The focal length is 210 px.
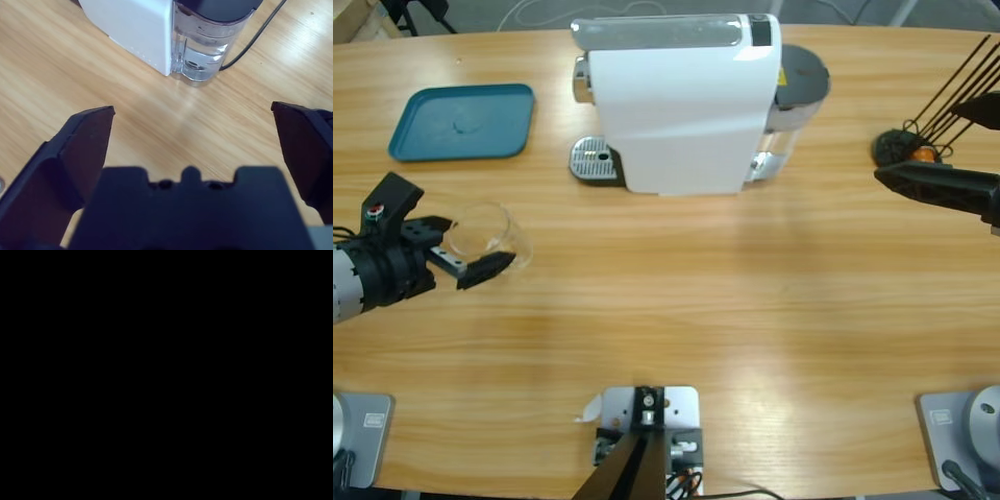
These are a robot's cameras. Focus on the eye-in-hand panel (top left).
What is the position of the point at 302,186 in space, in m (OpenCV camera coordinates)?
(0.057, 0.026, 0.084)

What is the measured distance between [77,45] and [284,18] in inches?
15.59

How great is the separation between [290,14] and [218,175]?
35.4cm

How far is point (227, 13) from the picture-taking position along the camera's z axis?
193 mm

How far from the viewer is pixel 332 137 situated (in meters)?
0.071

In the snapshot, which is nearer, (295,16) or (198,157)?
(198,157)

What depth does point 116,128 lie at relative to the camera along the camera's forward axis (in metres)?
0.340

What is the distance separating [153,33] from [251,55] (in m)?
0.204

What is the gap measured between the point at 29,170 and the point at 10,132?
328 mm

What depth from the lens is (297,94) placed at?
0.353 m

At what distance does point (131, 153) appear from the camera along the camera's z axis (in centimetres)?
33.1

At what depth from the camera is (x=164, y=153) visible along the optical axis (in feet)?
1.085

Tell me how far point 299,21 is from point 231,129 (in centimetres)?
27.2

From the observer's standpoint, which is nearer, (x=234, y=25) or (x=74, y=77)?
(x=234, y=25)

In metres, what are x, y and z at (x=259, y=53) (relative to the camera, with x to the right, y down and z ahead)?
(0.174, -0.135, 0.371)

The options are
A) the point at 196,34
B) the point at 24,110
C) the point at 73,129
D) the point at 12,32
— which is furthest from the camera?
the point at 12,32

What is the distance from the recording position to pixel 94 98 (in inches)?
13.80

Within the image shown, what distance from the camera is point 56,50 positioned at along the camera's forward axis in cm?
36.9

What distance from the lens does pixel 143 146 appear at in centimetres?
33.3

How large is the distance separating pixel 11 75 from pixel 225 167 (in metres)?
0.372

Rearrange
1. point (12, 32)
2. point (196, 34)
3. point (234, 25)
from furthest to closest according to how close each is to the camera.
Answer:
point (12, 32), point (196, 34), point (234, 25)

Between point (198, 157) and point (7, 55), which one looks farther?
point (7, 55)

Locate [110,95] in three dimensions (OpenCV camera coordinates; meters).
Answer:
(-0.091, -0.048, 0.352)
